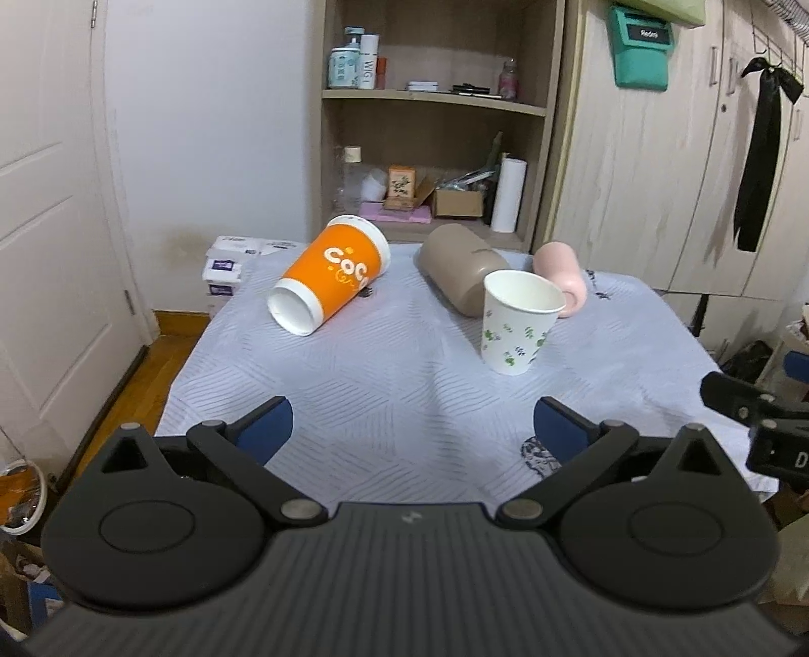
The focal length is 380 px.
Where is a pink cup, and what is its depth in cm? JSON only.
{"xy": [554, 261], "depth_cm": 44.2}
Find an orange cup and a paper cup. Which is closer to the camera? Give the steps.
Orange cup: pixel (349, 254), depth: about 39.2 cm
Paper cup: pixel (515, 331), depth: about 31.7 cm
Depths: 31.7 < 39.2
Closer: paper cup
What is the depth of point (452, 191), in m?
0.894
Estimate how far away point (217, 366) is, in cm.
32.0
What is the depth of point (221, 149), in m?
1.005
